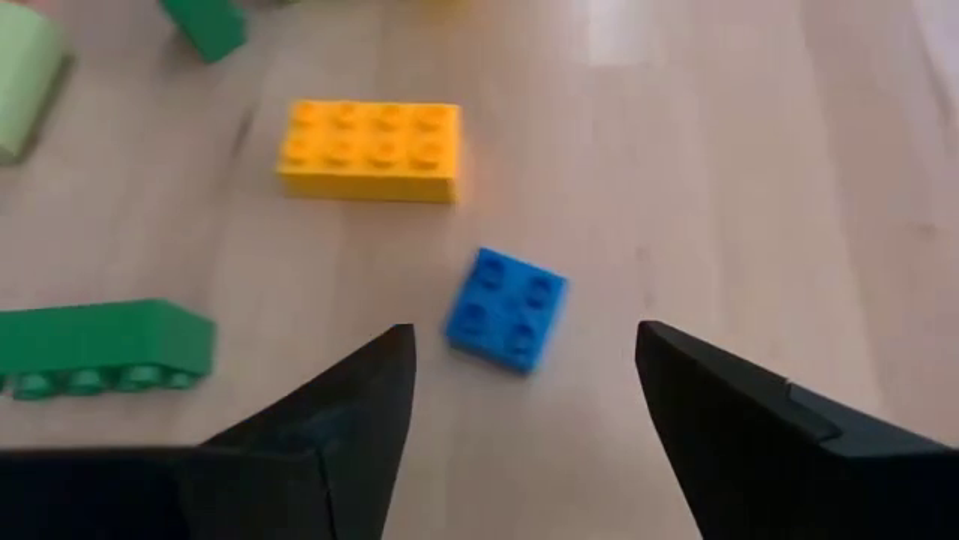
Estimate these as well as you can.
**Suppose the wrist-camera picture is spun 180 degrees. Of the blue block at pixel x=507, y=305 or the yellow block at pixel x=367, y=150, which ends up closer to the image's top?**
The blue block.

**Using top-left origin pixel coordinates, which of the yellow block at pixel x=367, y=150 or the blue block at pixel x=507, y=305 has the minimum vertical coordinate?**
The yellow block.

